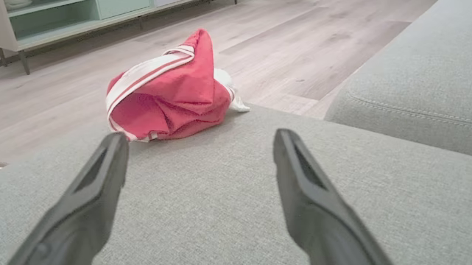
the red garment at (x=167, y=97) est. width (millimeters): 130
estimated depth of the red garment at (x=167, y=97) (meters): 0.417
